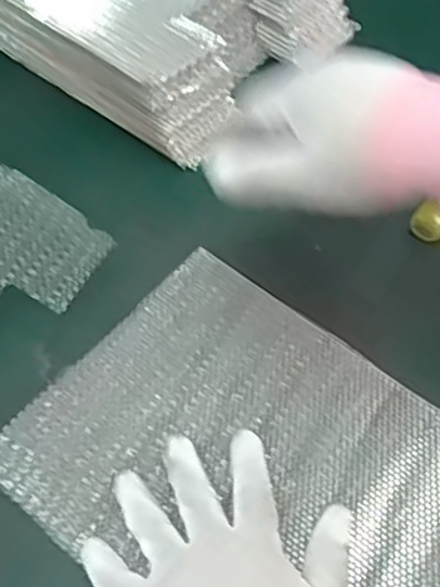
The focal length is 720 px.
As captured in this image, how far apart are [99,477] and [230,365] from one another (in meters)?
0.104

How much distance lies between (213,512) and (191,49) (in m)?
0.321

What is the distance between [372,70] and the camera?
0.344 metres

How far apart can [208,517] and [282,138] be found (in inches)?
8.03

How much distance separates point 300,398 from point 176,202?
18.7 cm

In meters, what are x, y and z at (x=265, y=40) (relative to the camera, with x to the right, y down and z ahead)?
(0.039, -0.205, 0.599)

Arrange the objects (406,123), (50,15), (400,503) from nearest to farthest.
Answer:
1. (406,123)
2. (400,503)
3. (50,15)

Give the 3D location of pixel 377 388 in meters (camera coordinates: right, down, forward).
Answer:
(0.098, 0.059, 0.432)

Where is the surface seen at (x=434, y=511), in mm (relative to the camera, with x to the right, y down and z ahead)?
(122, 124, 391)

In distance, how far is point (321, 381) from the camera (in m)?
0.439

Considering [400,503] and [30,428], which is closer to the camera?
[400,503]

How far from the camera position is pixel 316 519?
1.298ft

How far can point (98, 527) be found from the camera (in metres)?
0.408

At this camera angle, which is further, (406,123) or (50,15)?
(50,15)

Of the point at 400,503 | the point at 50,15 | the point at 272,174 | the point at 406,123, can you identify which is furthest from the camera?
the point at 50,15

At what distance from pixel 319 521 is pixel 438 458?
8.1cm

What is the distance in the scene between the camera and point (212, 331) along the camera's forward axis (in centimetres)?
47.0

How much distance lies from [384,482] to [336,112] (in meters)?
0.209

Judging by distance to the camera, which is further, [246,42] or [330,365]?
[246,42]

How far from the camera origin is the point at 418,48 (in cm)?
94.8

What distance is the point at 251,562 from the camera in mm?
359

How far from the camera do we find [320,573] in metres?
0.357

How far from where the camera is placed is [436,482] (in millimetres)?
399
